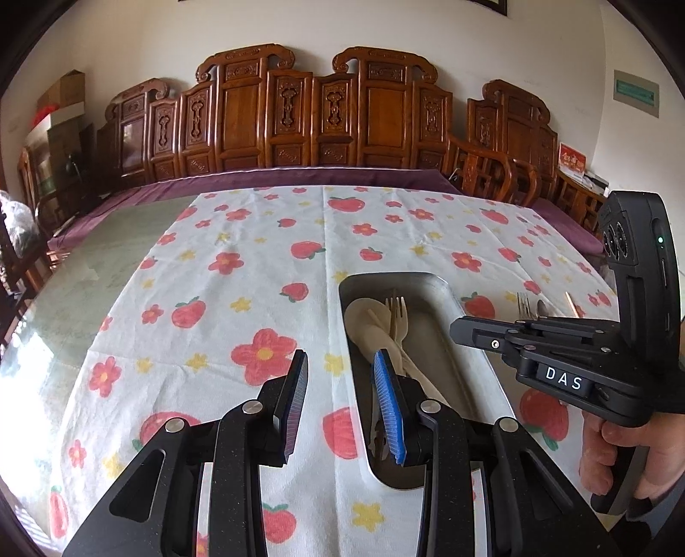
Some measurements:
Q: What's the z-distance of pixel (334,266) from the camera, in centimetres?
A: 37.3 centimetres.
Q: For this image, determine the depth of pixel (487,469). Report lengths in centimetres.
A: 5.7 centimetres.
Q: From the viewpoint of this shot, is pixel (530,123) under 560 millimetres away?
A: Nope.
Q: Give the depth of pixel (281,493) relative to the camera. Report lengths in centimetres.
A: 15.8 centimetres.
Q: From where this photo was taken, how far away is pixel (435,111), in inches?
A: 40.6 inches.
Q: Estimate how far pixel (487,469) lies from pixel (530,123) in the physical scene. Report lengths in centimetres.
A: 176.0 centimetres.
